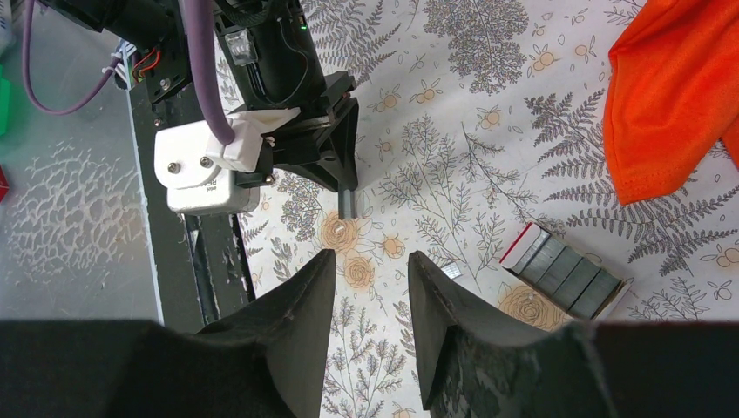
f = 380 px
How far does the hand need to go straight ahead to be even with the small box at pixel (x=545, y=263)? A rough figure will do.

6 cm.

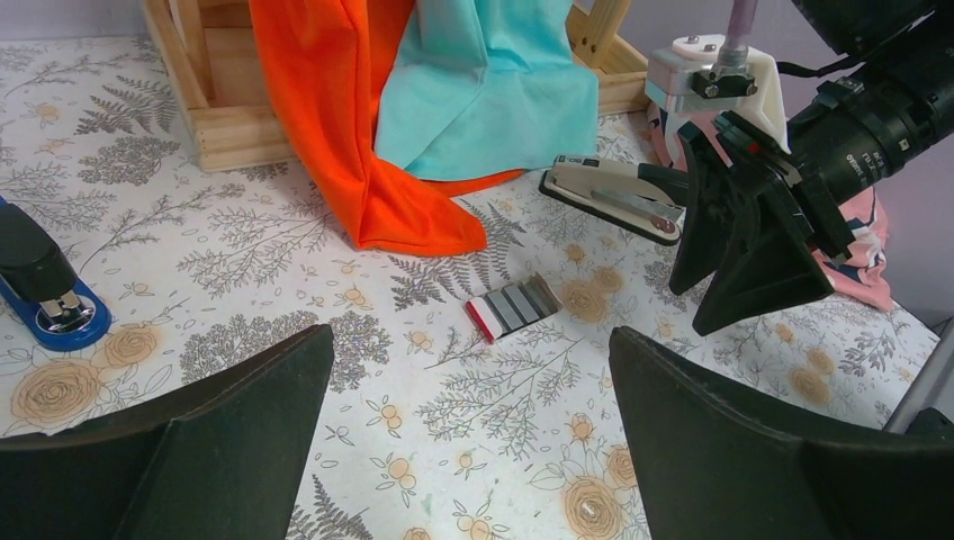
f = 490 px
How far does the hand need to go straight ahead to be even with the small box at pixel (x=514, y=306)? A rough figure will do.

15 cm.

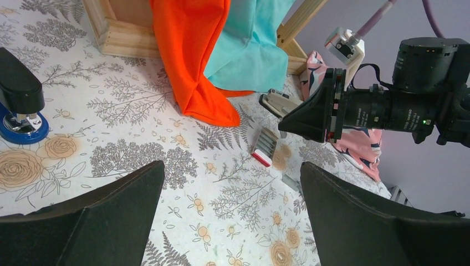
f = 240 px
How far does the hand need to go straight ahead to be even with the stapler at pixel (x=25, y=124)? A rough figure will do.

7 cm.

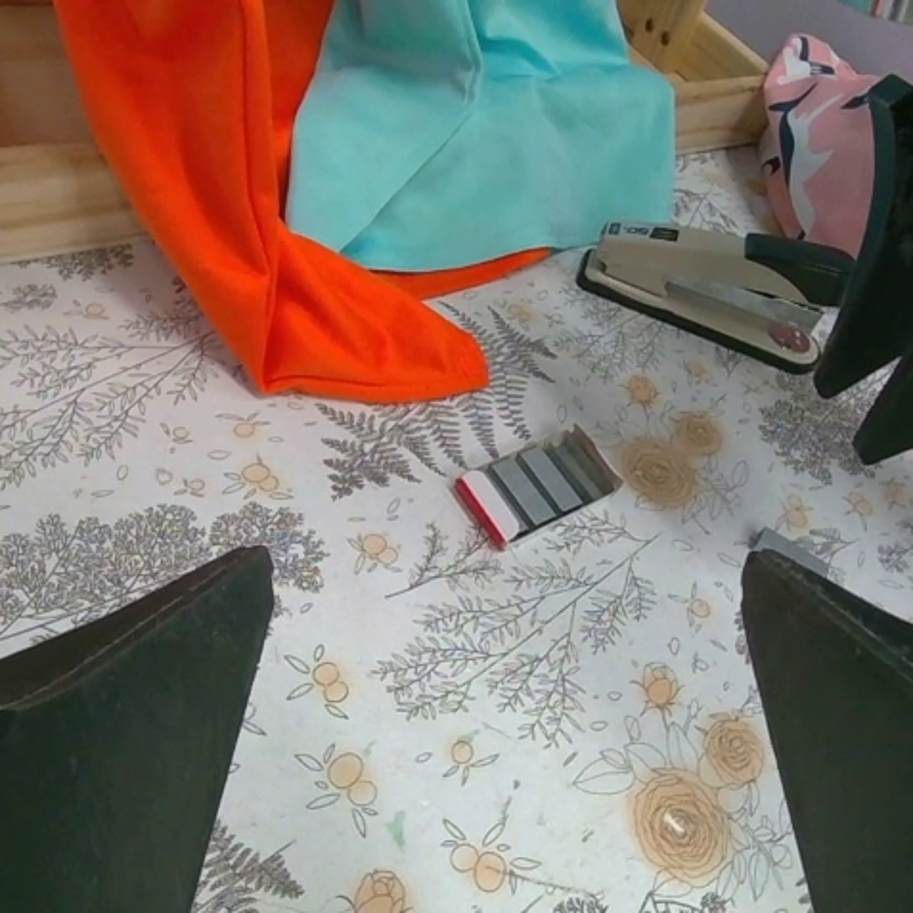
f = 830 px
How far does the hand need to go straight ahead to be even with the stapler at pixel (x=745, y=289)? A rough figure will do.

31 cm.

